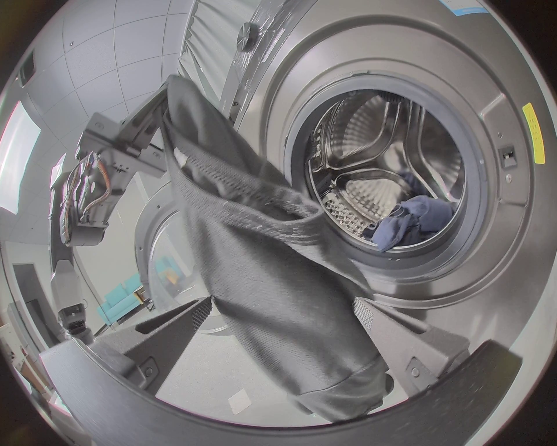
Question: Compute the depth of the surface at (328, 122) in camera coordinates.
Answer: about 444 millimetres

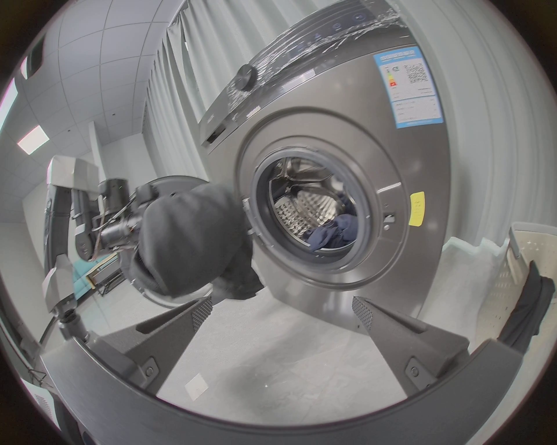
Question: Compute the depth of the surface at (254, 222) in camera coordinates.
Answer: about 479 millimetres

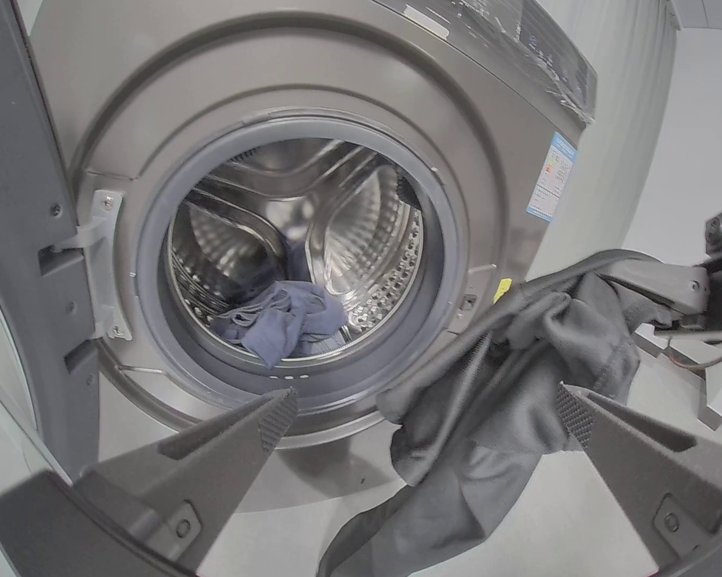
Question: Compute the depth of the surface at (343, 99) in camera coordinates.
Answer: about 187 millimetres

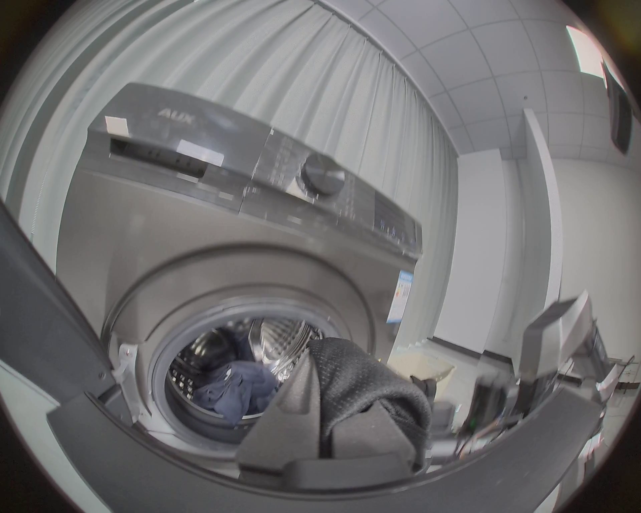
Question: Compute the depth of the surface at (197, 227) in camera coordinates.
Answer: about 148 millimetres

